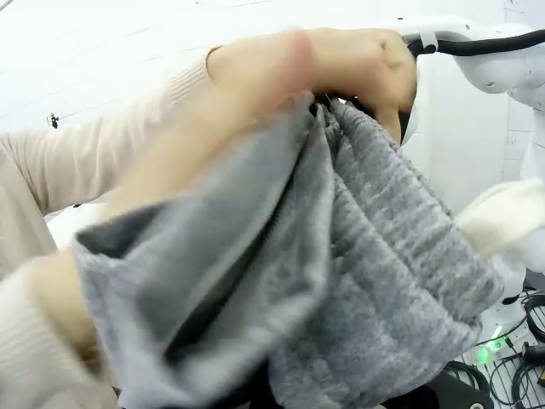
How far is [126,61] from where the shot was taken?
1534 mm

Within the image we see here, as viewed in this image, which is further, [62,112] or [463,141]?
[62,112]

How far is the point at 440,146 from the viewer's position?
1.482 m

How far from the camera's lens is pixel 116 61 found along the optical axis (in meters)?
1.538

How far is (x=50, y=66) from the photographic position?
5.112 feet

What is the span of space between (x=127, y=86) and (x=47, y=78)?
0.718 metres

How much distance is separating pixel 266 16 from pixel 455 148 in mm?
1238

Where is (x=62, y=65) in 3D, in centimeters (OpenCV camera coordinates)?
(-138.3, -94.9, 155.2)

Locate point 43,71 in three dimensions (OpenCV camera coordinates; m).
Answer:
(-1.584, -0.956, 1.572)

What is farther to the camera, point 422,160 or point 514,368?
point 422,160

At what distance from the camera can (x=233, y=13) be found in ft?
4.582

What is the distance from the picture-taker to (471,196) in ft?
5.098

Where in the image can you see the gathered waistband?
(383, 255)

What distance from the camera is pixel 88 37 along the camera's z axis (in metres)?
1.472

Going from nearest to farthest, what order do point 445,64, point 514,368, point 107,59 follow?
point 514,368
point 445,64
point 107,59

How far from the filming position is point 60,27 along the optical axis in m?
1.434

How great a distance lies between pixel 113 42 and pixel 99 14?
232 mm

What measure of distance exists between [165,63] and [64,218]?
1024 mm
